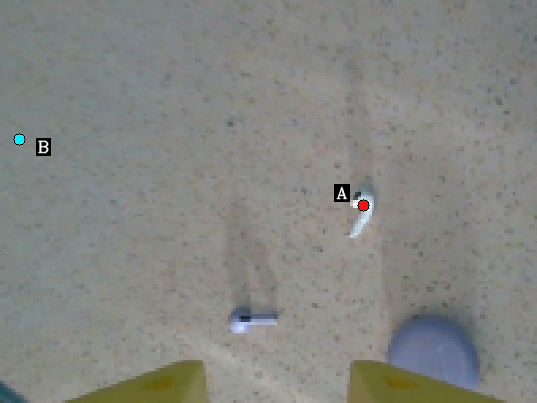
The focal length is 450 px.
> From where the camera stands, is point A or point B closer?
point A
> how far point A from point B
30.6 cm
